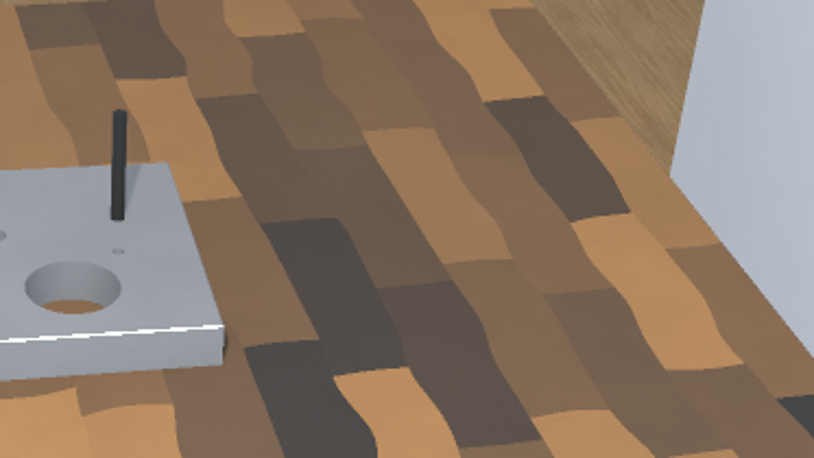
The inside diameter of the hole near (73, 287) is 3.2 cm.
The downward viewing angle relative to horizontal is 31 deg.
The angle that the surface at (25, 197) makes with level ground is 0 deg.
